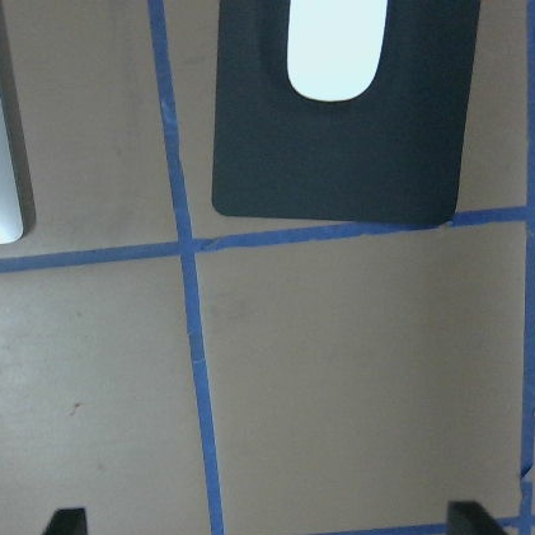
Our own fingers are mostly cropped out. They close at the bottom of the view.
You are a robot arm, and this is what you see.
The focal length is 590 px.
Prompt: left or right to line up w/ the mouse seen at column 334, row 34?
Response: right

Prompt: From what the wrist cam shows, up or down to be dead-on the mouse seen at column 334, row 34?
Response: up

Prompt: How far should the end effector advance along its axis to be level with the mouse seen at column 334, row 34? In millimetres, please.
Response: 235

